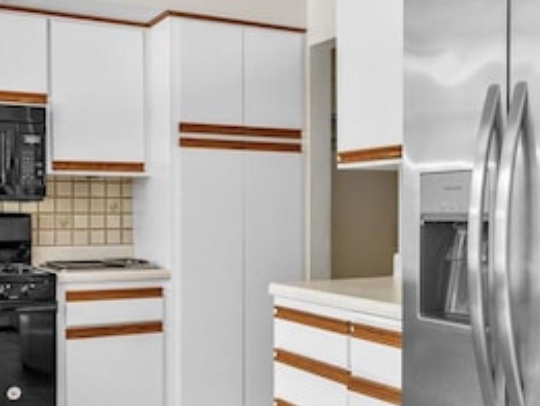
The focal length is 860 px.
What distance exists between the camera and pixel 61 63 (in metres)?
4.27

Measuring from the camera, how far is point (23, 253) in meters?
4.43

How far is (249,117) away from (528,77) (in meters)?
2.75

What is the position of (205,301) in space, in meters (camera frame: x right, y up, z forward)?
(-0.30, -0.48, 4.25)

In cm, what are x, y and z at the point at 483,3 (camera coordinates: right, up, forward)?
(47, 44, 188)

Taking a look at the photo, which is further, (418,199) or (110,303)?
(110,303)

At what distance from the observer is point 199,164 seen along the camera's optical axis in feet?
14.0

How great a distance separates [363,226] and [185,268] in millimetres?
1471

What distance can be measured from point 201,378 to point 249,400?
30cm

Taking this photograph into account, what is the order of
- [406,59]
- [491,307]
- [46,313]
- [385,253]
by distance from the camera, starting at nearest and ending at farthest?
[491,307]
[406,59]
[46,313]
[385,253]

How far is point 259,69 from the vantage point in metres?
4.43

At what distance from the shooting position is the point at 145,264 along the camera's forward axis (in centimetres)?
450

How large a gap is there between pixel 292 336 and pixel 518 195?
158cm

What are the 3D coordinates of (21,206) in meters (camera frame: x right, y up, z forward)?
(-1.23, -0.02, 4.50)

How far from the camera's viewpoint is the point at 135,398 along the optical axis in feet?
13.7

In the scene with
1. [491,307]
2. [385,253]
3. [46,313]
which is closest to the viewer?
[491,307]

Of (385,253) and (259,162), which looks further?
(385,253)

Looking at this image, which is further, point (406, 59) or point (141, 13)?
point (141, 13)

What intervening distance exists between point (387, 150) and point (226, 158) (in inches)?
52.9

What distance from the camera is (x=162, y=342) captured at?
4.25 meters

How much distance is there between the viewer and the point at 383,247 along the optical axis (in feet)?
17.6

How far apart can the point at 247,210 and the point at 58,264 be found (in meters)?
0.98

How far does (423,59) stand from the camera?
6.82 feet
